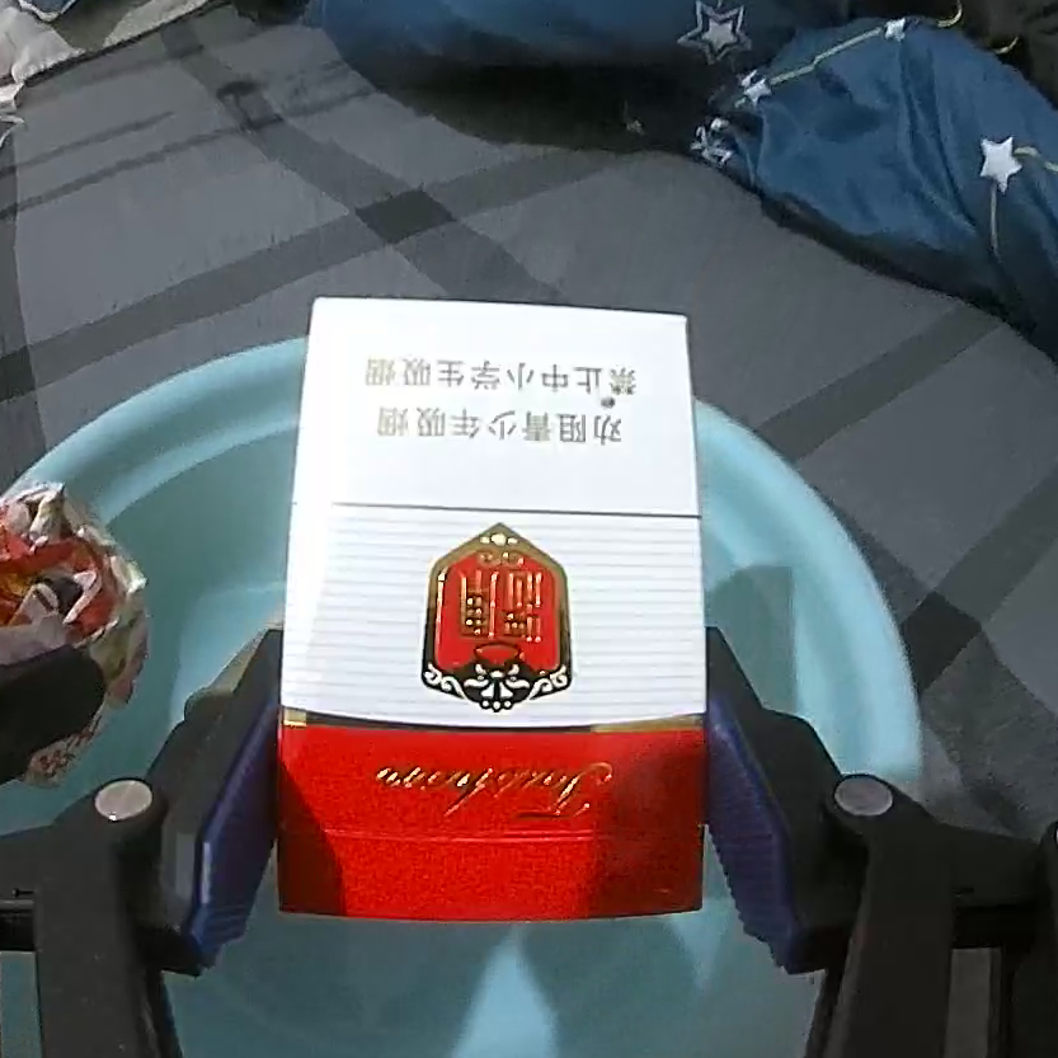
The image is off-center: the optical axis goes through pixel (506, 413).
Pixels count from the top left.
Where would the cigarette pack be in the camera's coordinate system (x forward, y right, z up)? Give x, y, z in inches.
(3.8, 0.0, -1.5)
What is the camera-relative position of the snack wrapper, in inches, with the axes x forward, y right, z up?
(5.4, -3.5, -1.0)
